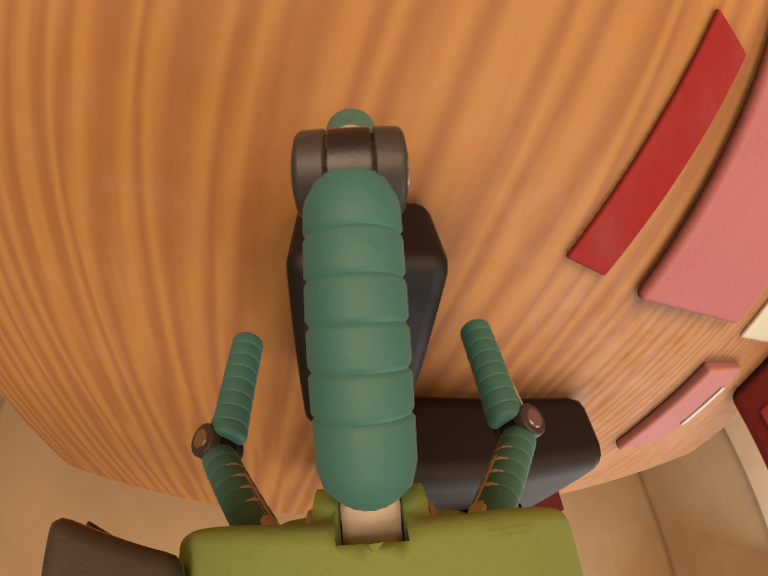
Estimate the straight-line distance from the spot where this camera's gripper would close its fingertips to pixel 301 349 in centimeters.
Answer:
4.0

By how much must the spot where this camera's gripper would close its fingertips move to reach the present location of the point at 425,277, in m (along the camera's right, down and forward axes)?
(0.024, -0.002, -0.008)

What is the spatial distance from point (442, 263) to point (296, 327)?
62 mm

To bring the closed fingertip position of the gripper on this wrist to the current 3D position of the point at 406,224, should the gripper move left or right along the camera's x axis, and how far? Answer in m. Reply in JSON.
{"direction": "right", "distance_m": 0.018}

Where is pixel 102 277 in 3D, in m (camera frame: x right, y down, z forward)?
(-0.170, -0.006, 0.167)

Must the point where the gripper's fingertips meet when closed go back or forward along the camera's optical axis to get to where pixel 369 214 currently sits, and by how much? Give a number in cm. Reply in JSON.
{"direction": "back", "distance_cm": 9.0}

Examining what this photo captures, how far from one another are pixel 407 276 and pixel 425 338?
0.118 feet

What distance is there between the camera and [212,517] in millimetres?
1220

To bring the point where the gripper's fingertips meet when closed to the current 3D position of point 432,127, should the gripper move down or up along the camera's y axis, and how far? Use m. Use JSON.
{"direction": "up", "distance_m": 0.065}

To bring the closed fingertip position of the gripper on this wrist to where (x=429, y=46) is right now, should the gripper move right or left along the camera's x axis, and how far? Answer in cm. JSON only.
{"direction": "right", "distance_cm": 2.7}

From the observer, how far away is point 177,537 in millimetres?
1088

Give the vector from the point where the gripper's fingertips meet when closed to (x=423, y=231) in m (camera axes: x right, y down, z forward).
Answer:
(0.025, -0.020, 0.002)

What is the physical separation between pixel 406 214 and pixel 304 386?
94 millimetres

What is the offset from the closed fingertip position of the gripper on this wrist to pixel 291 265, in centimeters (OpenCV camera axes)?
(-2.2, -0.6, -1.3)

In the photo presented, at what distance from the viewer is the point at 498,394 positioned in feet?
0.398

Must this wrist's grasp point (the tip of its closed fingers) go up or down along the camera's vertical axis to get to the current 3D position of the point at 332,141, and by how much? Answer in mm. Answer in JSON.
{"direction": "up", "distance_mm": 18}

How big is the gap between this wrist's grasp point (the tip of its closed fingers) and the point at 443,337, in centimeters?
10.8

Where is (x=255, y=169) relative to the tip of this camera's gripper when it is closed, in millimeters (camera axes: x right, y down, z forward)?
(-46, -50, 9)

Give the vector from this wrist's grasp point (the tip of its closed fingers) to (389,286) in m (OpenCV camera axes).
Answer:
(0.010, 0.002, -0.090)

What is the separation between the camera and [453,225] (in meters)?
0.169
